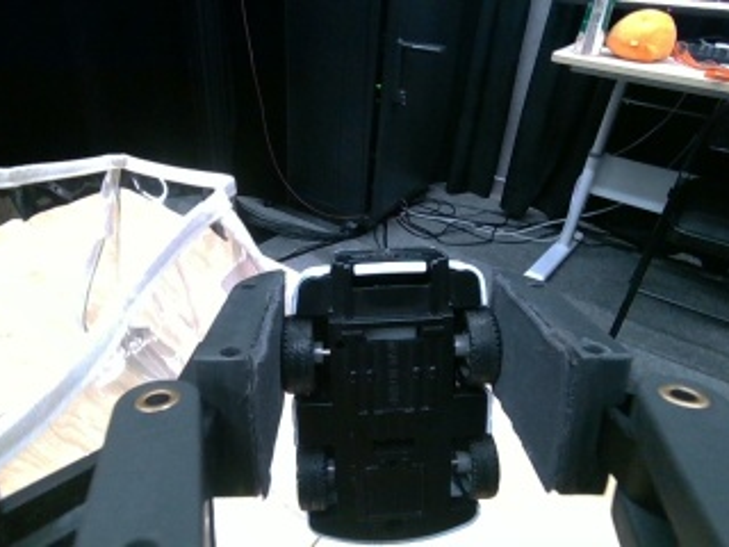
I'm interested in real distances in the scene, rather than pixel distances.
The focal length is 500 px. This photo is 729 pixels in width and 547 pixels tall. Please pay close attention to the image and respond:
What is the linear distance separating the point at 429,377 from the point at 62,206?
1.110 feet

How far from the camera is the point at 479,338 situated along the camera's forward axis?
9.5 centimetres

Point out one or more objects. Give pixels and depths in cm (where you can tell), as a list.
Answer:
- car (388, 388): 9.5 cm
- bag (35, 299)

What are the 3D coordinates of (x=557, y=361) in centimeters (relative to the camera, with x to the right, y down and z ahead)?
(2.9, 1.3, 7.6)

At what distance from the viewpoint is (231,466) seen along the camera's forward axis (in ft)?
0.236

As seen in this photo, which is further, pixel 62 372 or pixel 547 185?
pixel 547 185

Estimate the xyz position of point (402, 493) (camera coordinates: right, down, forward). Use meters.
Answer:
(0.007, 0.043, 0.098)

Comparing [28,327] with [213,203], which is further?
[28,327]

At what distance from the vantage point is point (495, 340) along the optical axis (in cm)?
9.5

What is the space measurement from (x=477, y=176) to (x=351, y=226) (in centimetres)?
68.7

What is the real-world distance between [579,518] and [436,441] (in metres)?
0.295

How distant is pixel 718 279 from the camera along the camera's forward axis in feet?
5.798

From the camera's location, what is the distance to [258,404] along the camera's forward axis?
7.3 cm

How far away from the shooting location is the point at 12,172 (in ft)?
0.955

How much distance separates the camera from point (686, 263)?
184.1 cm

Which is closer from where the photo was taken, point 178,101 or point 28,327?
point 28,327

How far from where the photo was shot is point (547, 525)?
12.75 inches

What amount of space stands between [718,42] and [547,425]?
1.720m
